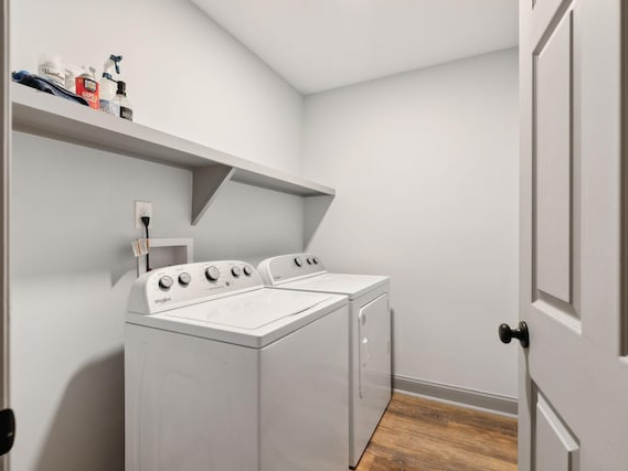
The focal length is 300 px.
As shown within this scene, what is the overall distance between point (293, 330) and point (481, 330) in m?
1.60

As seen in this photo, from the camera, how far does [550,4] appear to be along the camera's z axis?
0.63 m

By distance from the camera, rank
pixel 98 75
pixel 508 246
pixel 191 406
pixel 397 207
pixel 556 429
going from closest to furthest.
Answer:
1. pixel 556 429
2. pixel 191 406
3. pixel 98 75
4. pixel 508 246
5. pixel 397 207

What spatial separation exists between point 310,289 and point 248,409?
2.61ft

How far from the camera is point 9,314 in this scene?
40 centimetres

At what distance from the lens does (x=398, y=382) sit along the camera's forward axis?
7.37 ft

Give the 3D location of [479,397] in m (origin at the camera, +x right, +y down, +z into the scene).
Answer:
(1.12, 1.10, 2.00)

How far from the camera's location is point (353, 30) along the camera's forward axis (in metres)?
1.83

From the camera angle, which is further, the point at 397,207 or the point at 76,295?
the point at 397,207

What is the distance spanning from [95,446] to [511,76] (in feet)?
9.65

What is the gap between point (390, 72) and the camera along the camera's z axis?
2.28 meters

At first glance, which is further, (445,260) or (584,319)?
(445,260)

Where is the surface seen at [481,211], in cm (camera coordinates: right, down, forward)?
(115, -17, 202)

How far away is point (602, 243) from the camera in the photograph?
0.44 meters

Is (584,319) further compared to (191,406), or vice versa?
(191,406)

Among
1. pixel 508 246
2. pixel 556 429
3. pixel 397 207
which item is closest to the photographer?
pixel 556 429

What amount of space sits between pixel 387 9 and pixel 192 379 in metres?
2.01

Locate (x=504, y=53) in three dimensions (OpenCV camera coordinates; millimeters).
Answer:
(1274, -1211, 1956)

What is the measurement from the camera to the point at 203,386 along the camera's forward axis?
3.13 feet

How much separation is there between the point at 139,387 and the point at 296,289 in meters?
0.79

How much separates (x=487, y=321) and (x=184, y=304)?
189 cm

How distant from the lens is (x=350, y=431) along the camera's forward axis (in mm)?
1470

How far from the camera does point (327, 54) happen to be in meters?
2.08
